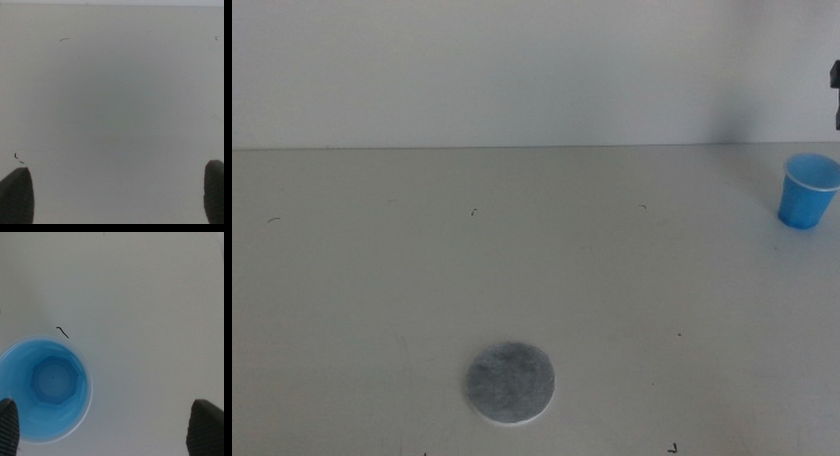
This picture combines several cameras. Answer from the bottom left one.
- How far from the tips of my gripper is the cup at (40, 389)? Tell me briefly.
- 0.17 m from the fingertips.
